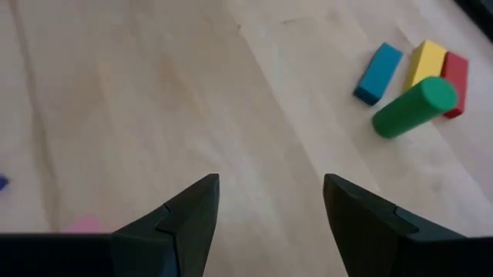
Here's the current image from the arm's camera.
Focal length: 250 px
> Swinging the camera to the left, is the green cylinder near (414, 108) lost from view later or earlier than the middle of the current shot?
earlier
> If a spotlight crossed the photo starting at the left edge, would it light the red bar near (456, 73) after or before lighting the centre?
after
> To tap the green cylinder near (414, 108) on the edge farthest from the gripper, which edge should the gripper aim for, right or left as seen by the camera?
right
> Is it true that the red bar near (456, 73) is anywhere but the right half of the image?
no
